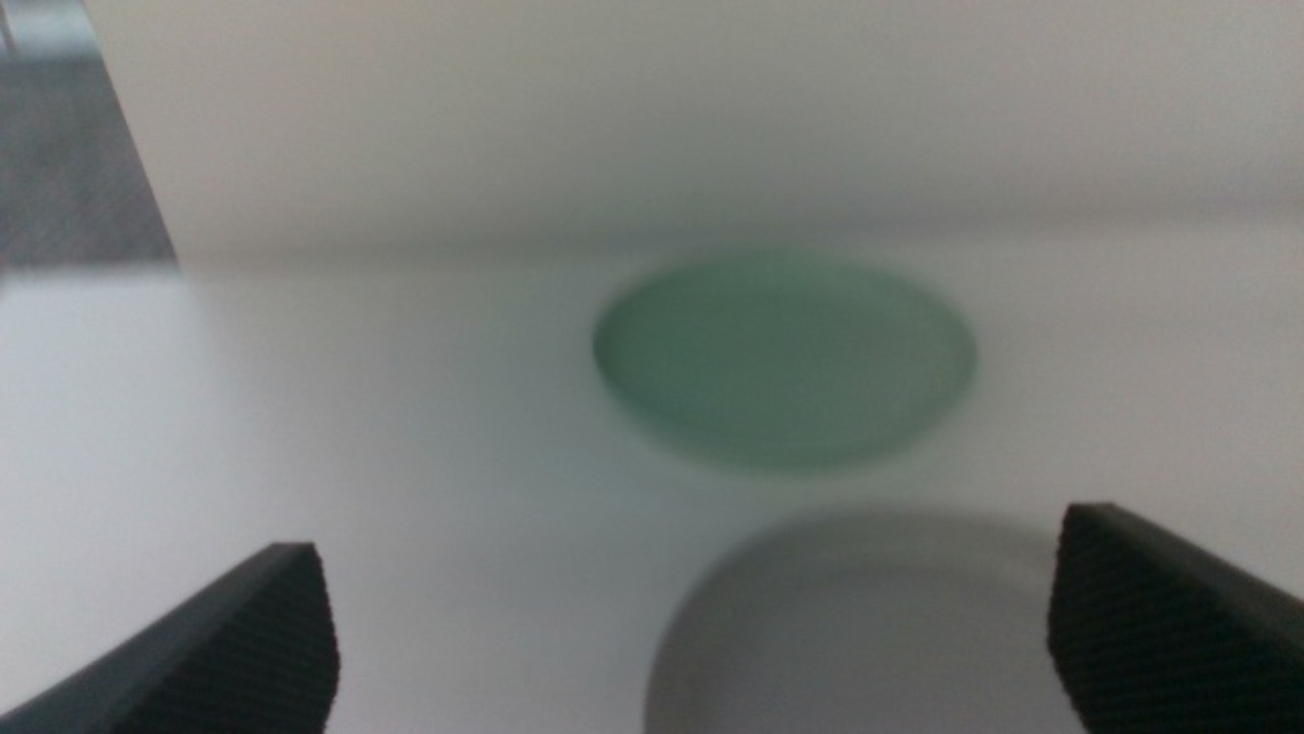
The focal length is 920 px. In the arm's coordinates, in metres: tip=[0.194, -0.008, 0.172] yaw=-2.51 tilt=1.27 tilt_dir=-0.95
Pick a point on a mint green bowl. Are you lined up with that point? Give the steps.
Mint green bowl: pixel (785, 361)
Spot straight below the gripper: below the picture
Error right in the picture ≈ 0.068 m
Error up in the picture ≈ 0.284 m
Picture right, in the arm's axes = (cos(yaw), sin(yaw)) = (cos(-2.51), sin(-2.51)) = (-0.807, -0.590)
Picture up, in the arm's axes = (-sin(yaw), cos(yaw)) = (0.590, -0.807)
Move = error right · picture right + error up · picture up = 0.068 · (-0.807, -0.590) + 0.284 · (0.590, -0.807) = (0.113, -0.269) m
New position = tip + move = (0.194, -0.008) + (0.113, -0.269) = (0.307, -0.277) m
Length of the move = √(0.113² + (-0.269)²) = 0.292 m
Lined up (within 0.02 m)? 0.292 ≥ 0.02, so no
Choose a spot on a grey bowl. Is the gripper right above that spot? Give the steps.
Grey bowl: pixel (856, 633)
Spot straight below the gripper: below the picture
Error right in the picture ≈ 0.072 m
Error up in the picture ≈ 0.122 m
Picture right, in the arm's axes = (cos(yaw), sin(yaw)) = (cos(-2.51), sin(-2.51)) = (-0.807, -0.590)
Picture up, in the arm's axes = (-sin(yaw), cos(yaw)) = (0.590, -0.807)
Move = error right · picture right + error up · picture up = 0.072 · (-0.807, -0.590) + 0.122 · (0.590, -0.807) = (0.014, -0.141) m
New position = tip + move = (0.194, -0.008) + (0.014, -0.141) = (0.208, -0.149) m
Length of the move = √(0.014² + (-0.141)²) = 0.142 m
Lined up (within 0.02 m)? 0.142 ≥ 0.02, so no
